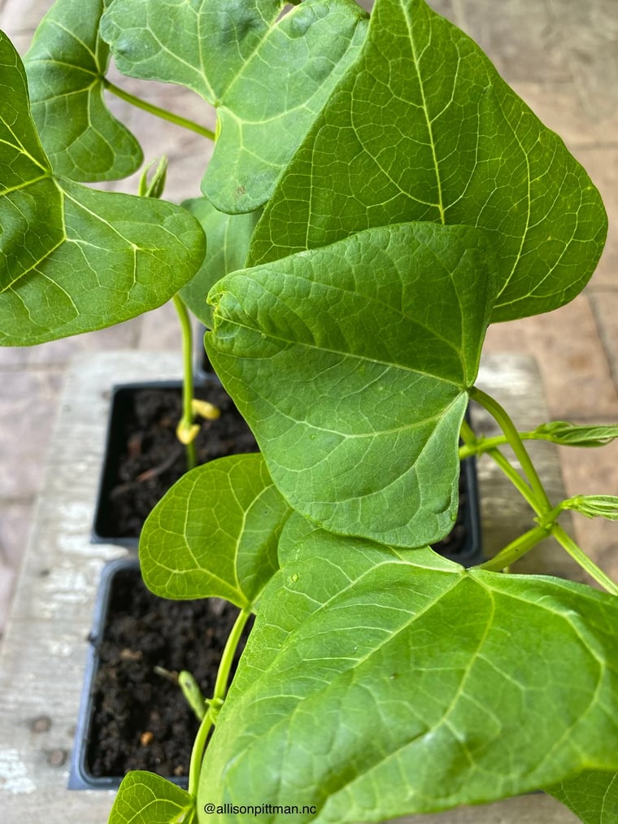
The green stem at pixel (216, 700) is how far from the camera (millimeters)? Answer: about 296 mm
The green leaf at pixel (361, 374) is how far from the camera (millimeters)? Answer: about 258 mm
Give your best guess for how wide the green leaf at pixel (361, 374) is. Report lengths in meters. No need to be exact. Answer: about 0.07 m
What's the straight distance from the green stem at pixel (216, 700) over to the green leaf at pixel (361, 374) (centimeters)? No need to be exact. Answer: about 11 cm
